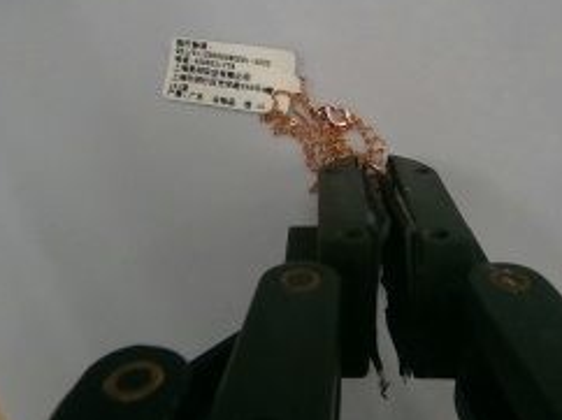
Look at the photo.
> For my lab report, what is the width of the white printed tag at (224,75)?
Roughly 15 mm
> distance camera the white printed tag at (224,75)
Roughly 117 mm
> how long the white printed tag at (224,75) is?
Roughly 30 mm
